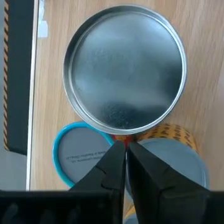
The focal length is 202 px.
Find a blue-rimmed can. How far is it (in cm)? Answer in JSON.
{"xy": [79, 150], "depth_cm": 17.3}
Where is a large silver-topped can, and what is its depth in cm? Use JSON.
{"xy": [124, 78], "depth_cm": 11.6}
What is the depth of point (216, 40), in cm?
17.3
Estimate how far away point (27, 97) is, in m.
1.302
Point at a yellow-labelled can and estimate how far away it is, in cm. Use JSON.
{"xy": [171, 134], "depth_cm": 16.0}
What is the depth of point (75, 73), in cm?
12.1
